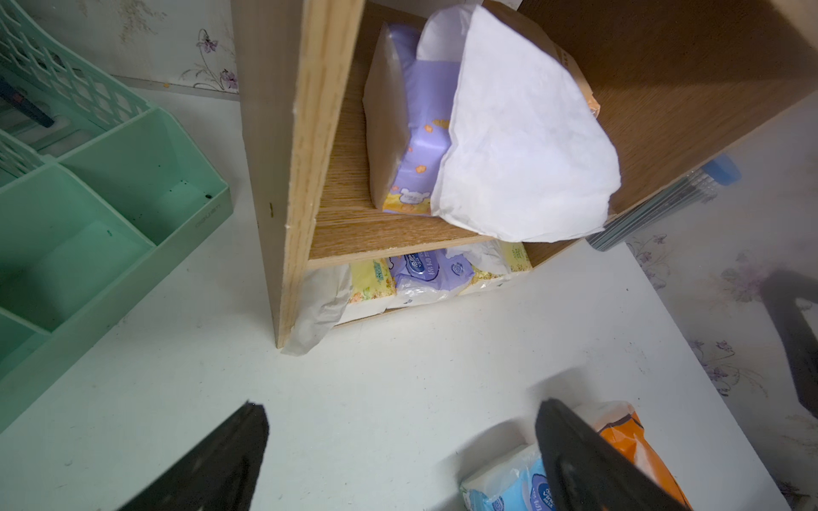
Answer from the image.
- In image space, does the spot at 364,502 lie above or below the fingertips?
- The spot at 364,502 appears below the fingertips in the picture.
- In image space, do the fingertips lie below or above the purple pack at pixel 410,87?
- In the picture, the fingertips are below the purple pack at pixel 410,87.
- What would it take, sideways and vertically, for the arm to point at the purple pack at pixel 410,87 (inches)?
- Move 0.1 in to the right and 3.6 in up to align with the purple pack at pixel 410,87.
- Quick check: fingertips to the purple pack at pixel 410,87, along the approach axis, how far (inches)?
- 3.6 in.
